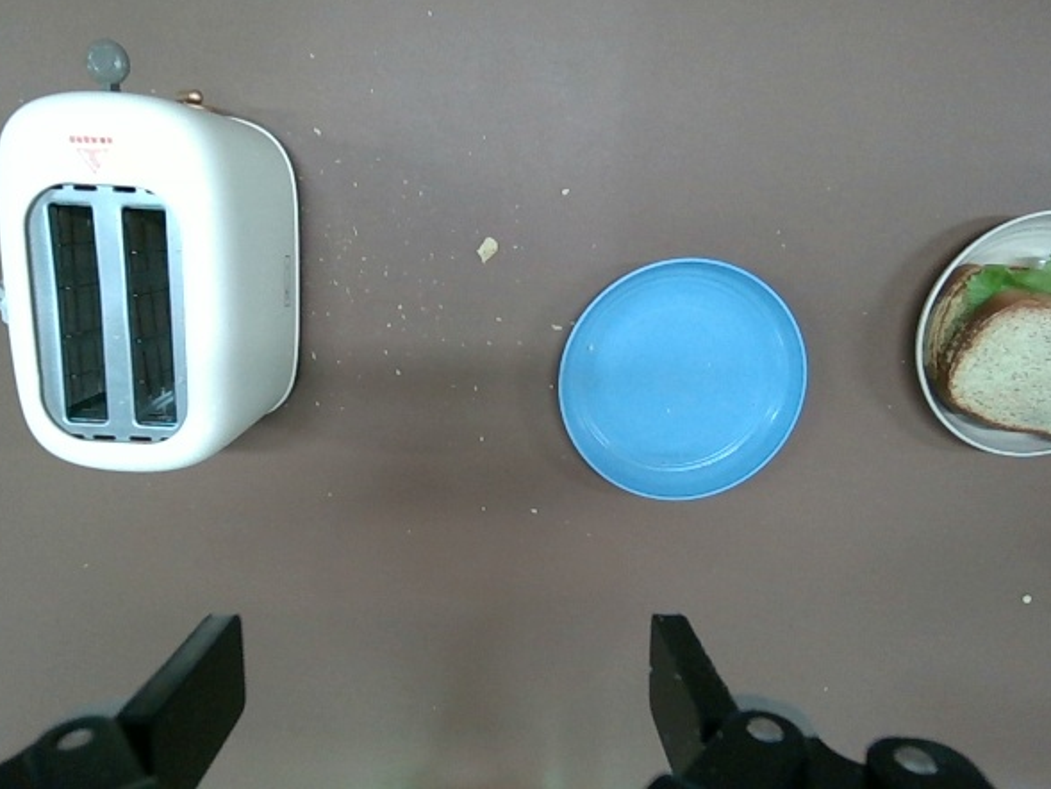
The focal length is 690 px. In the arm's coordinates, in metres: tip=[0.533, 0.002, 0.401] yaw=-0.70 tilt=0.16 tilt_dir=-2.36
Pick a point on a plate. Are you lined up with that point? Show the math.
Plate: pixel (684, 373)
Spot straight below the gripper: (486, 321)
Offset right in the picture ~ 0.162 m
Offset up in the picture ~ -0.047 m
Picture right, in the arm's axes = (cos(yaw), sin(yaw)) = (cos(-0.70), sin(-0.70)) = (0.765, -0.644)
Picture up, in the arm's axes = (-sin(yaw), cos(yaw)) = (0.644, 0.765)
Move = offset right * picture right + offset up * picture up = 0.162 * (0.765, -0.644) + (-0.047) * (0.644, 0.765) = (0.094, -0.140) m
Target = tip + move = (0.533, 0.002) + (0.094, -0.140) = (0.627, -0.138) m
Distance to move = sqrt(0.094**2 + (-0.140)**2) = 0.169 m
Lined up (within 0.02 m)? 0.169 >= 0.02, so no
